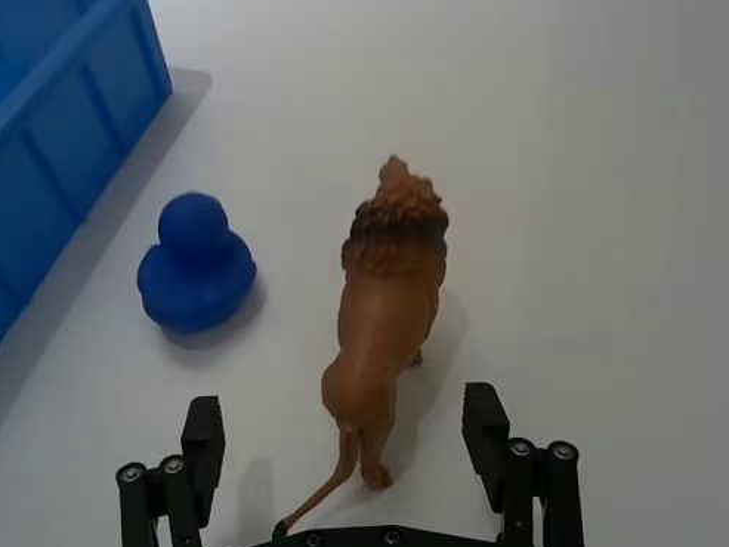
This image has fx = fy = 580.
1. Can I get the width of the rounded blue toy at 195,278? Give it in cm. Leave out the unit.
4.2
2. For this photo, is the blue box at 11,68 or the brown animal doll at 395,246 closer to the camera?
brown animal doll
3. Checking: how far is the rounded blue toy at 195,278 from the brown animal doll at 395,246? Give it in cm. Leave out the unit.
8.3
